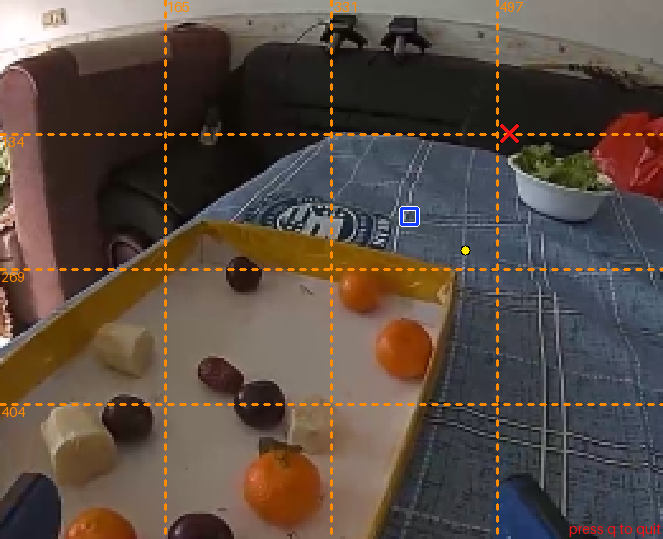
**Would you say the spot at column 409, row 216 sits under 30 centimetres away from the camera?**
Nope.

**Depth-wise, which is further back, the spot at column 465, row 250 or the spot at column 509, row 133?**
spot at column 509, row 133

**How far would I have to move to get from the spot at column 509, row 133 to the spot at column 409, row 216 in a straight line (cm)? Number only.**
109.7

